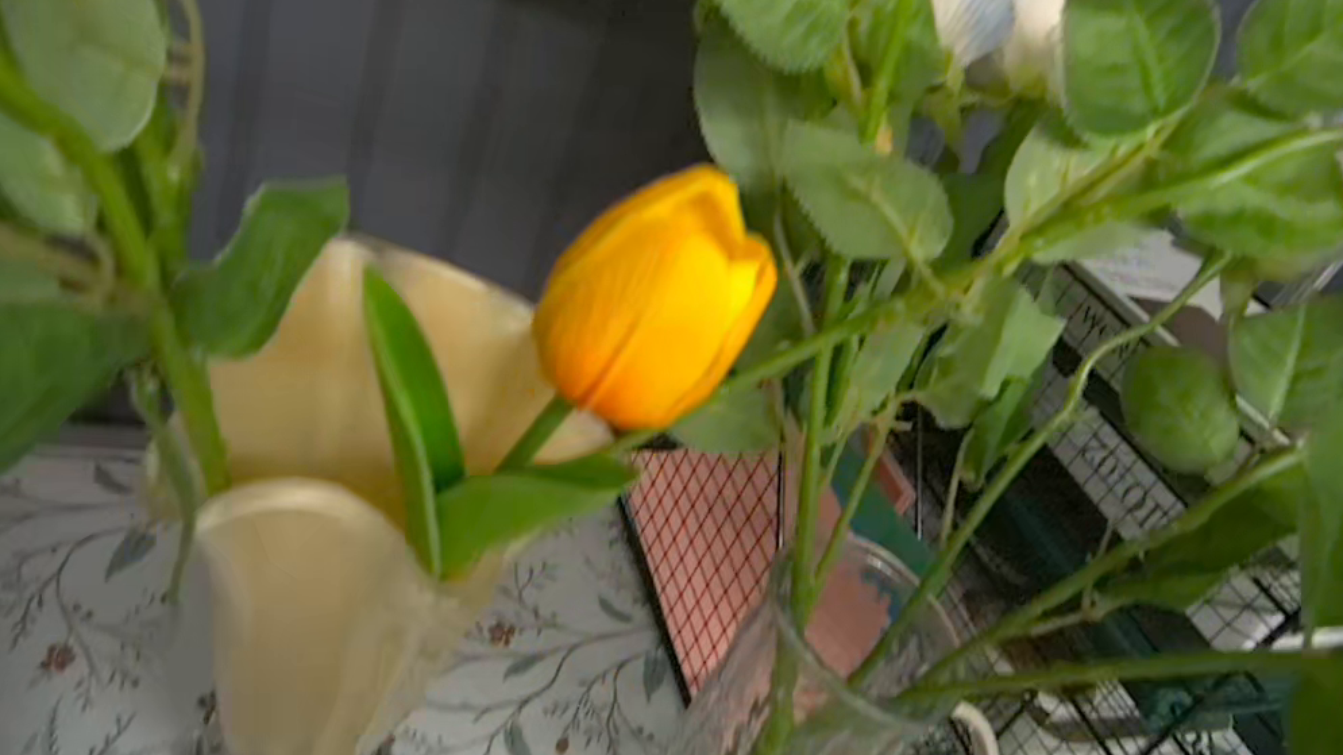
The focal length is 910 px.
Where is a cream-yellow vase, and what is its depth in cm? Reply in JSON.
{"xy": [313, 611], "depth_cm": 25.8}
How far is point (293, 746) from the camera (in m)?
0.325
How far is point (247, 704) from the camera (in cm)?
30.6
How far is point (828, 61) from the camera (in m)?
0.239
